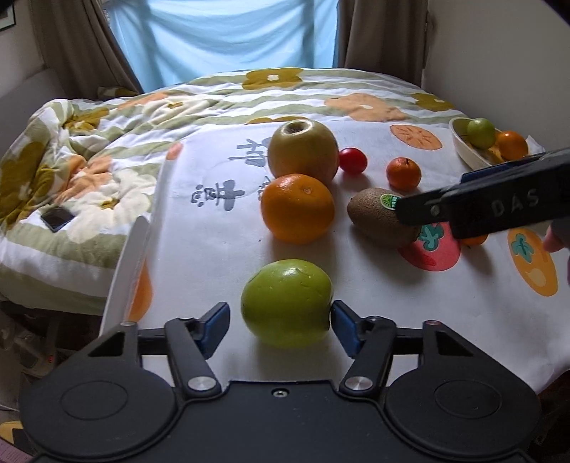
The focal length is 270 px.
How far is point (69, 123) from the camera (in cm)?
75.7
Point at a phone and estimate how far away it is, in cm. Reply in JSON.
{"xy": [58, 216], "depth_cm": 54.3}
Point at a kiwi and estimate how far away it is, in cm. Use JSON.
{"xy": [371, 216], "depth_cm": 19.7}
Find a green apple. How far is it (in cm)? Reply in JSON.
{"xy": [285, 301], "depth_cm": 12.7}
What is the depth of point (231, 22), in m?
1.081
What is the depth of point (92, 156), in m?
0.735
